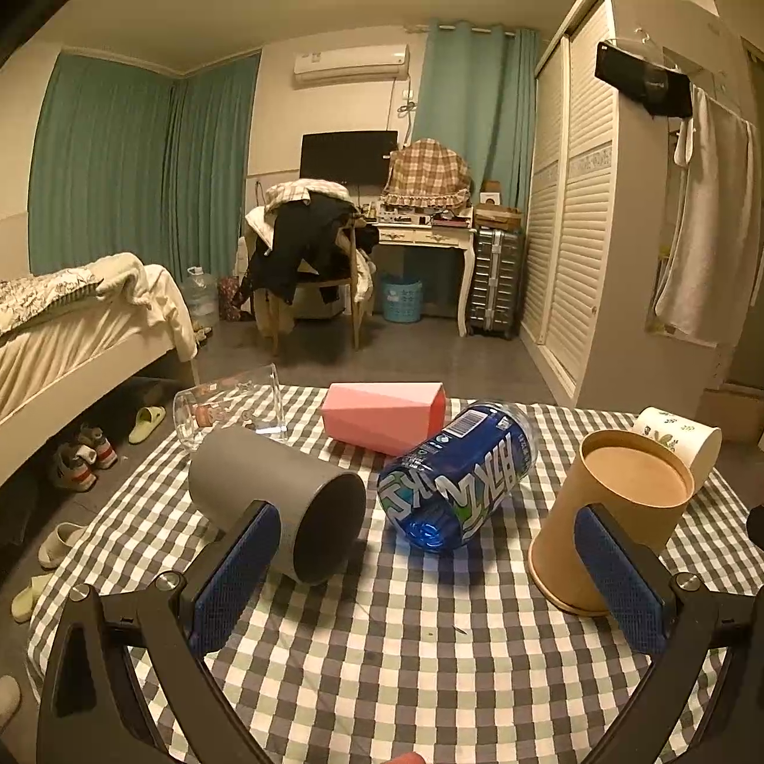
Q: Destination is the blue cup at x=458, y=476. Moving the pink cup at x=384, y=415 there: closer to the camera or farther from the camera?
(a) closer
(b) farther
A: a
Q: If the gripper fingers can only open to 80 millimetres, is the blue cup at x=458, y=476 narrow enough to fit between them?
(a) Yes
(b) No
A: a
